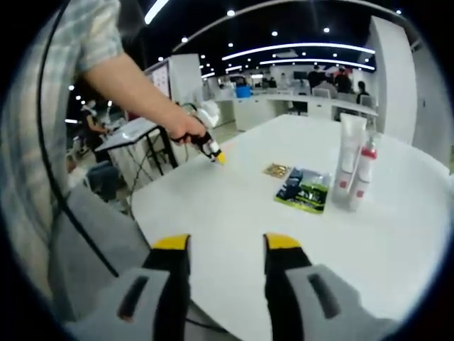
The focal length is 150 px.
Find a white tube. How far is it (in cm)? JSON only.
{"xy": [349, 165], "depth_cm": 21.7}
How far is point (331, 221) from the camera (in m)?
0.227
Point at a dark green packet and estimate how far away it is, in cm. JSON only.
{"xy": [305, 190], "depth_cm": 31.5}
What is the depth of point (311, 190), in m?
0.309
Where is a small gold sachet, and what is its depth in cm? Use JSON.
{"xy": [277, 170], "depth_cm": 41.2}
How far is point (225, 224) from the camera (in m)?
0.281
